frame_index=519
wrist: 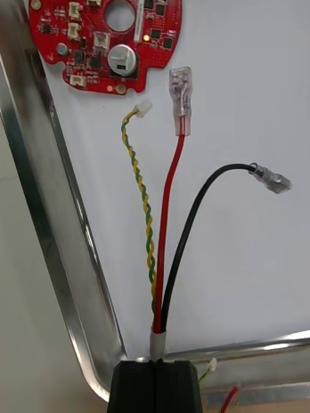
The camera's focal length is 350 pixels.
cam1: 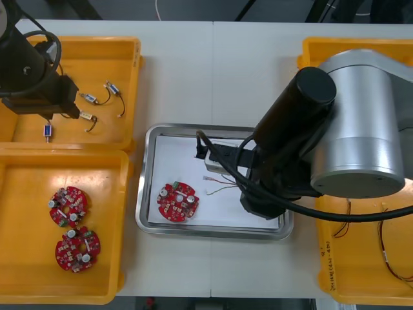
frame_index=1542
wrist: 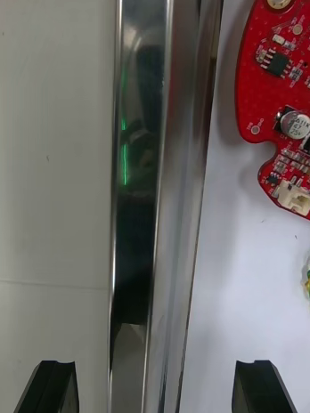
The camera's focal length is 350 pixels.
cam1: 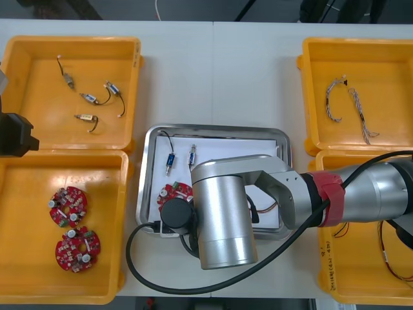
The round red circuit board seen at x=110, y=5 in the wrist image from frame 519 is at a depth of 207 mm.
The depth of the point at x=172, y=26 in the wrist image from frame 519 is 207 mm.
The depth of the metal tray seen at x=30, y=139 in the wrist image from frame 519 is 211 mm.
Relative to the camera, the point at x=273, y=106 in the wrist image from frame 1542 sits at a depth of 87 mm.
